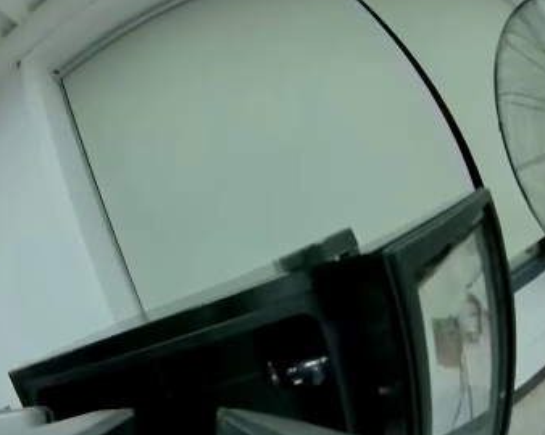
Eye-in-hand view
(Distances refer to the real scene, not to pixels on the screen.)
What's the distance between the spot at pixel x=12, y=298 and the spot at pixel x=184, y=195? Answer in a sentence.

distance from the spot at pixel x=12, y=298 to the spot at pixel x=184, y=195 is roughly 1026 mm

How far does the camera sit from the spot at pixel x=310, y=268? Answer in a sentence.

From the look of it, the spot at pixel x=310, y=268 is 180 mm from the camera.

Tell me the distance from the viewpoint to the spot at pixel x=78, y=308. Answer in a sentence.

In this image, the depth of the spot at pixel x=78, y=308 is roughly 711 mm.

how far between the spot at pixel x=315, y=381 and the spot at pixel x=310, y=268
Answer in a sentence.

A straight line from the spot at pixel x=315, y=381 to the spot at pixel x=310, y=268 would be 111 mm long.

